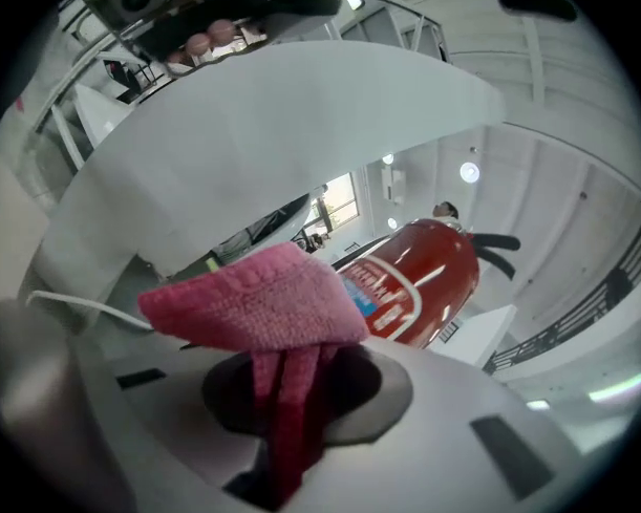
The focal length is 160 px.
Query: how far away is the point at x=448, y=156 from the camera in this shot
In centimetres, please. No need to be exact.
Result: approximately 353cm
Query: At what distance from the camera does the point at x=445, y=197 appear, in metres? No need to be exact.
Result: approximately 4.36m
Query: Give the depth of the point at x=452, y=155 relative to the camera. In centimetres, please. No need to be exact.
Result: approximately 340cm
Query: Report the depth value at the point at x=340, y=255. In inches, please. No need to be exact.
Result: approximately 316in
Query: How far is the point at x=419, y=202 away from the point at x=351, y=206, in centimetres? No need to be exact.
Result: approximately 312cm
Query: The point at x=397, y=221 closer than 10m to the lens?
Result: yep
